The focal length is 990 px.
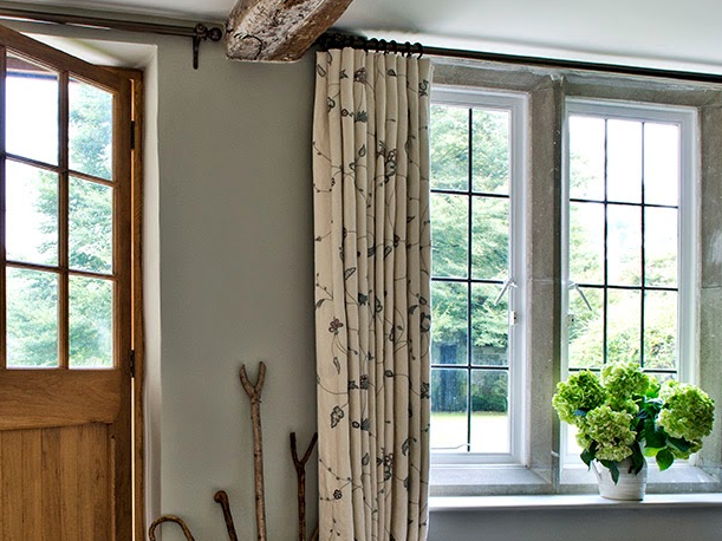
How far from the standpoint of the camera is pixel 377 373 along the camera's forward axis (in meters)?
3.45

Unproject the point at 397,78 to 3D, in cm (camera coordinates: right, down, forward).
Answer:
(12, -68, 364)

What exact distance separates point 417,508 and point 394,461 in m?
0.19

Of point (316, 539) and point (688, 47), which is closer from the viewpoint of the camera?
point (316, 539)

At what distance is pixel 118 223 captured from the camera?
3443mm

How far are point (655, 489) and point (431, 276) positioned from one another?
1280 mm

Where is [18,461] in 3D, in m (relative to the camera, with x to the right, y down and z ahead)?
(-1.08, 0.60, 2.98)

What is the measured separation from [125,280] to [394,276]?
96 centimetres

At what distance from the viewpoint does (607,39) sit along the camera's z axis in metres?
3.90

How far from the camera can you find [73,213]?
128 inches

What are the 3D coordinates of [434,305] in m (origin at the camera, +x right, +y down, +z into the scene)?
(0.29, 0.14, 4.03)

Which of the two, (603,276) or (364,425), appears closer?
(364,425)

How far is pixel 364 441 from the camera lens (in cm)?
339

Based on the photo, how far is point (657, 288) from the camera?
437 centimetres

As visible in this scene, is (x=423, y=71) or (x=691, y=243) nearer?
(x=423, y=71)

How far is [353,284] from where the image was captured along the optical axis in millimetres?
3457

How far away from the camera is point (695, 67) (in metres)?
4.29

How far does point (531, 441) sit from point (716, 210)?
4.20ft

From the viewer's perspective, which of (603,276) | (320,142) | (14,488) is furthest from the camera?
(603,276)

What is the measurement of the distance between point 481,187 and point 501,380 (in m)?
0.79

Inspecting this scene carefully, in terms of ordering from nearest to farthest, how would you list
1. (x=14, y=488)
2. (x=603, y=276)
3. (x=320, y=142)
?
(x=14, y=488), (x=320, y=142), (x=603, y=276)

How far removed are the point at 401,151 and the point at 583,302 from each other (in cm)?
115

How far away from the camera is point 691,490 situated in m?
4.20
